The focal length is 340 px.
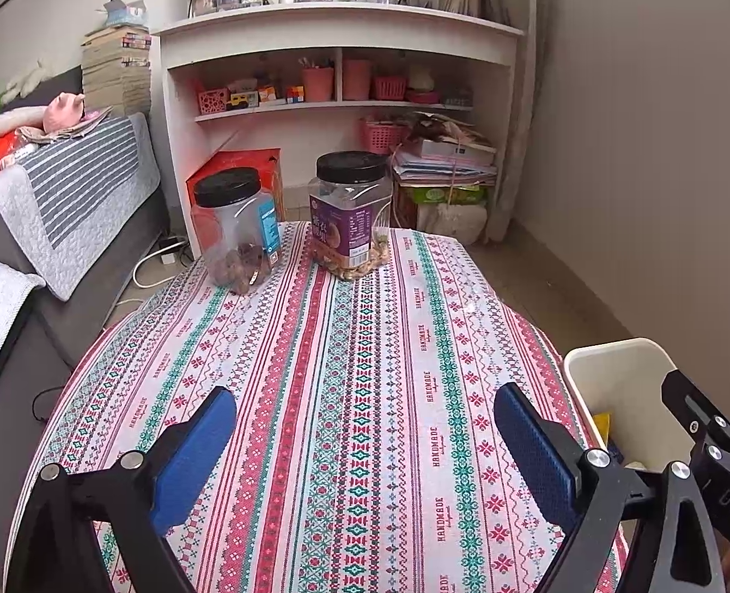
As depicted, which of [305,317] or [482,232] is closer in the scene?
[305,317]

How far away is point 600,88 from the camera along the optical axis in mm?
591

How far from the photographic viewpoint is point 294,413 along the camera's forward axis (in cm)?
31.2

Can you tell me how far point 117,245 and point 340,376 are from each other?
0.847 m

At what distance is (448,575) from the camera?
186 mm

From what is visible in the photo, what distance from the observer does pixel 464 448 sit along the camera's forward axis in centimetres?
28.1

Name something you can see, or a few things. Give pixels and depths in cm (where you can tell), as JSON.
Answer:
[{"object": "purple label", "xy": [351, 216], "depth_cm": 42.3}, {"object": "grey sofa", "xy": [46, 243]}, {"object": "blue label", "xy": [269, 230], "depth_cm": 45.5}, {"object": "cloth", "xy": [351, 374], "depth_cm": 35.5}]

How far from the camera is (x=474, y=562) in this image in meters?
0.193

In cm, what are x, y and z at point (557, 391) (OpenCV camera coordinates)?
(21.4, 10.6, 31.9)

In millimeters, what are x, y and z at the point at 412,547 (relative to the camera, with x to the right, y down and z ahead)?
(37, 198, 208)

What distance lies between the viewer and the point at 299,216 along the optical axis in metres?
1.284

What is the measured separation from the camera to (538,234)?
99.2cm

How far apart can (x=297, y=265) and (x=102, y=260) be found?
25.02 inches

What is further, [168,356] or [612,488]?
[168,356]

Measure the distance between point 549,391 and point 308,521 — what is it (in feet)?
0.920

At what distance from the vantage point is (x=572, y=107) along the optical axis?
0.717 metres

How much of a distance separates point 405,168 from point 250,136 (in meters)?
0.627

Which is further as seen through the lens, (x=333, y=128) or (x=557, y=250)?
(x=333, y=128)
